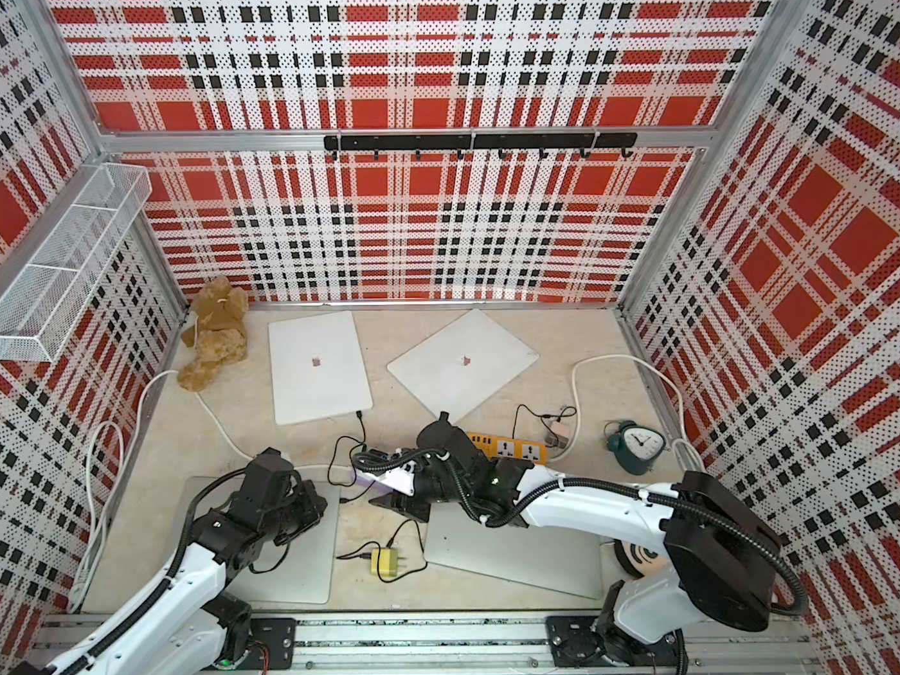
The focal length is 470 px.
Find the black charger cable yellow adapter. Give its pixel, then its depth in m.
(384, 562), 0.809 m
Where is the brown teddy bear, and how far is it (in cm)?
(218, 335), 97.1 cm
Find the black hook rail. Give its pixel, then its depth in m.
(461, 143), 0.896 m
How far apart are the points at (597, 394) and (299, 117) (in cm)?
85.4
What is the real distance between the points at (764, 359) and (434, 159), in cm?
71.5
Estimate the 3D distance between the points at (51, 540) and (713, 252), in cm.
134.1
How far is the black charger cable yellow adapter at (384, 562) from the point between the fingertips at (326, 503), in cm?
14.2
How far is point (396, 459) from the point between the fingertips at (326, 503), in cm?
17.5
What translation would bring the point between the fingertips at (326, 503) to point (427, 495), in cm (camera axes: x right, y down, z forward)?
16.9, -5.7, -14.0
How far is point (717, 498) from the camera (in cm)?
46.2
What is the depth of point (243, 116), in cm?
89.1
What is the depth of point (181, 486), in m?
0.921
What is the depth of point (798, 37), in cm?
75.6
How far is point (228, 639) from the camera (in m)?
0.648
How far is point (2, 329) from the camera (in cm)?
65.7
